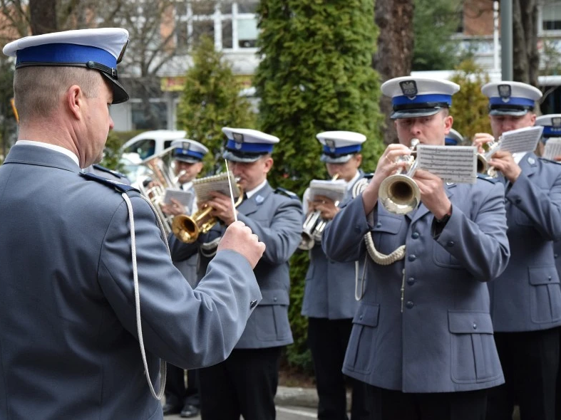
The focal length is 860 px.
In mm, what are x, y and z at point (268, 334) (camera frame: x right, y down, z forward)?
(-74, 757, 5247)

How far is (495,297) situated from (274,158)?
9.88 ft

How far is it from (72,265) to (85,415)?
0.40 metres

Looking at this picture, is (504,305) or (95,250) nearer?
(95,250)

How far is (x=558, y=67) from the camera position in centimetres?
2877

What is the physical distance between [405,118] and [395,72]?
19.3 feet

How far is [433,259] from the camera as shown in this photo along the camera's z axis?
3.91 metres

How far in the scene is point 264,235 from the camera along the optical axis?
16.8 feet

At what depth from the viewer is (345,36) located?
7593mm

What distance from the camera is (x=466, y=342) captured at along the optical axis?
3.86 m

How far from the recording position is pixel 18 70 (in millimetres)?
2387

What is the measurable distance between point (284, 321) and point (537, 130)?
1929 millimetres

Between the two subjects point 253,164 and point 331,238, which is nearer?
point 331,238

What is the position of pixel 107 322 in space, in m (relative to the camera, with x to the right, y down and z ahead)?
(-0.46, 0.30, 2.29)

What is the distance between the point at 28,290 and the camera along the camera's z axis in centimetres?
226

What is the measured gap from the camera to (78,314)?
226 centimetres

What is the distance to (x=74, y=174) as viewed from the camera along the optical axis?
237cm

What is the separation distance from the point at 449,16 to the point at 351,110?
23.4 m

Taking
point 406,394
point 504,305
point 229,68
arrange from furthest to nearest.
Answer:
point 229,68 > point 504,305 > point 406,394

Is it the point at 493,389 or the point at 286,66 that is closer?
the point at 493,389

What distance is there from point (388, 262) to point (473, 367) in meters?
0.61

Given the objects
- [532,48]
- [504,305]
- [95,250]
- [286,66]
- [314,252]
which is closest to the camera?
[95,250]

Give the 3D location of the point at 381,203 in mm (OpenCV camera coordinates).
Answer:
(457, -31, 3916)
